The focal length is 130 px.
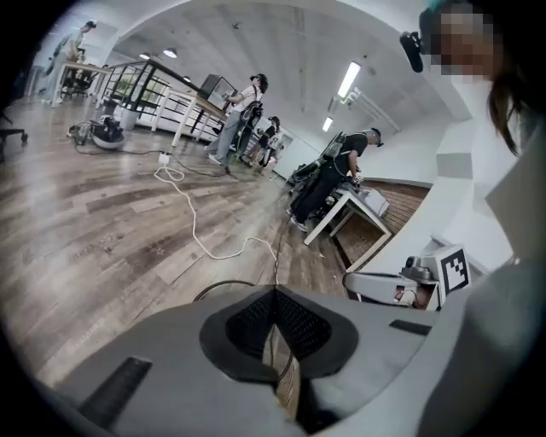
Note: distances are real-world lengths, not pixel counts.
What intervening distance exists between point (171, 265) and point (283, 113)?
6.458 meters

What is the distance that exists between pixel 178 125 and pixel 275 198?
262.1 cm

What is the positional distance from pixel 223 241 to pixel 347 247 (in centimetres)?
188.2

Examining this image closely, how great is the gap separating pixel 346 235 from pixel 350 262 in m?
0.602

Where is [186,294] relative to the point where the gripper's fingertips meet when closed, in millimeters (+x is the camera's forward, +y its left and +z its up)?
(282, 339, -230)

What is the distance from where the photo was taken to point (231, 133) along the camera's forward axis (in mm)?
1785

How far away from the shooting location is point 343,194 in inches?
50.63

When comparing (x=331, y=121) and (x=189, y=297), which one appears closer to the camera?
(x=189, y=297)

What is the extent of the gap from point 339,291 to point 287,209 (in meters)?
1.471

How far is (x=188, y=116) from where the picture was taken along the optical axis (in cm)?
128.1

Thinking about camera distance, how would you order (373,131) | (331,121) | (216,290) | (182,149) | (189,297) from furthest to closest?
(331,121)
(182,149)
(373,131)
(216,290)
(189,297)

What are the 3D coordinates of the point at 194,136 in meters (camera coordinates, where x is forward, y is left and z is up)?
(2.400, 1.857, 1.956)

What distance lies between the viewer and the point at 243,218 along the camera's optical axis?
43.30 inches

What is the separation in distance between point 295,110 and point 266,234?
591.8cm

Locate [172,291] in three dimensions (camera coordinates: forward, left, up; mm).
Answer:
(366, 372, -263)

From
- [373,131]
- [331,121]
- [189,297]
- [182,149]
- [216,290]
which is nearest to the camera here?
[189,297]

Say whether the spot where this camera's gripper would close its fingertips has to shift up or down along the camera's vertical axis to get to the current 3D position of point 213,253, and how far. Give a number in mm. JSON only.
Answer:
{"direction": "down", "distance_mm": 121}

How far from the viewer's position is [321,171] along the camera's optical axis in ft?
5.037

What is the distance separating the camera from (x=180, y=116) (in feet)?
6.227

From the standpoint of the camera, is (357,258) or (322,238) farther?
(322,238)

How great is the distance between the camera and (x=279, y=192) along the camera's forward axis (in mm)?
3002

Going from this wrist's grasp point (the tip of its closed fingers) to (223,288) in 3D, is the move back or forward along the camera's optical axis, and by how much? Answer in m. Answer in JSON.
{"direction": "forward", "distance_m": 0.399}

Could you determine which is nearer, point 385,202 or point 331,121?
point 385,202

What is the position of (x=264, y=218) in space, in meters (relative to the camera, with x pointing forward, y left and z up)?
(1.359, 0.106, 0.021)

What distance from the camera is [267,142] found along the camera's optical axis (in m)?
3.164

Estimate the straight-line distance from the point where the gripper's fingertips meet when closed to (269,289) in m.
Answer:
0.016

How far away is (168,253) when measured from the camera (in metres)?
0.463
